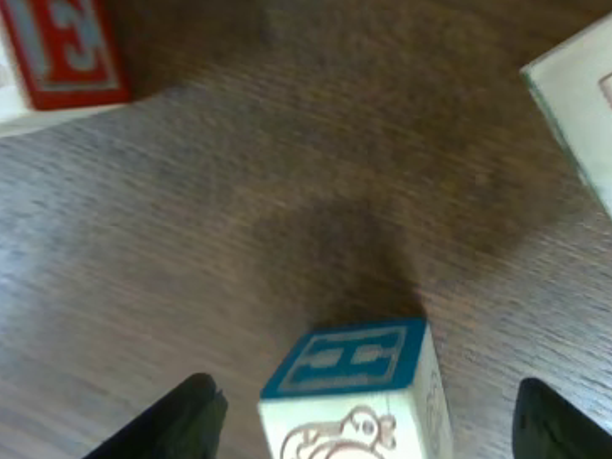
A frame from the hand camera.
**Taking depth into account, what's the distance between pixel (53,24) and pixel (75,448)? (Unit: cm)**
Straight-line distance, pixel (53,24) to pixel (75,448): 11.9 cm.

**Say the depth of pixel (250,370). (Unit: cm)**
Pixel (250,370) lies at roughly 14.1 cm from the camera.

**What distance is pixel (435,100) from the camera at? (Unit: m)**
In camera coordinates, pixel (435,100) has a depth of 0.108 m.

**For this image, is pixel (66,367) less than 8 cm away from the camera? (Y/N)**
N

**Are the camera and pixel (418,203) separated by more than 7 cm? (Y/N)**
Y

